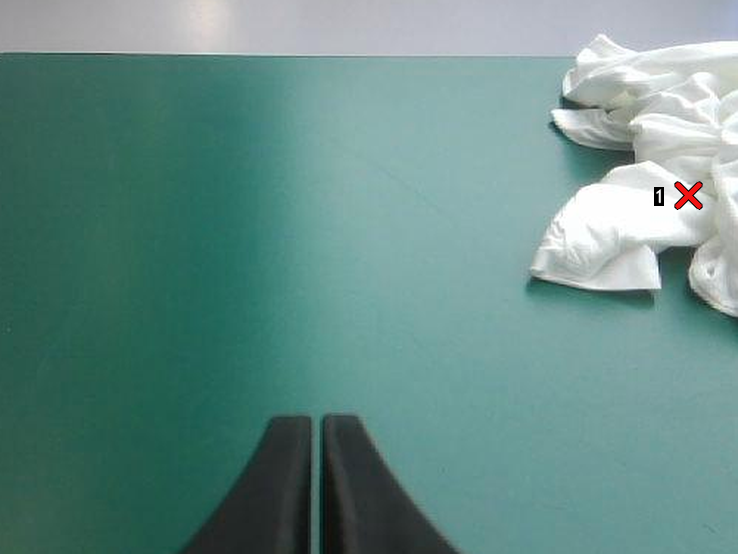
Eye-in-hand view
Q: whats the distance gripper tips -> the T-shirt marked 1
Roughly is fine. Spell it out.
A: Seventeen inches
